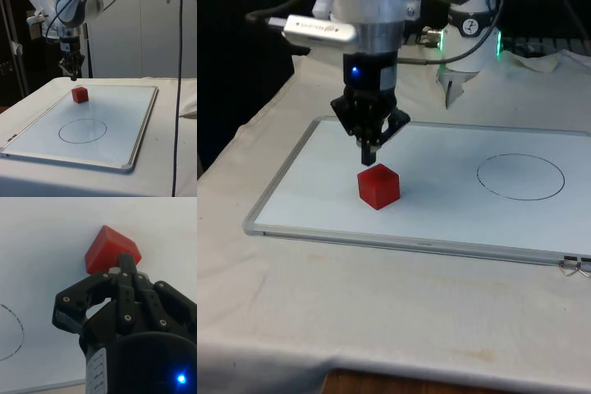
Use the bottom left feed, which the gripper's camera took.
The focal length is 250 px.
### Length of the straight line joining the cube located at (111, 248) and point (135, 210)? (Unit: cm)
Close to 6.8 cm.

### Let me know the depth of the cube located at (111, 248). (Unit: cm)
28.2 cm or so.

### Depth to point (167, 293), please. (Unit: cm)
Close to 18.3 cm.

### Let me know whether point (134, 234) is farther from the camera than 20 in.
no

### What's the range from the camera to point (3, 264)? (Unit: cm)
Approximately 34.3 cm.

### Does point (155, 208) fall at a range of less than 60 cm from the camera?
yes

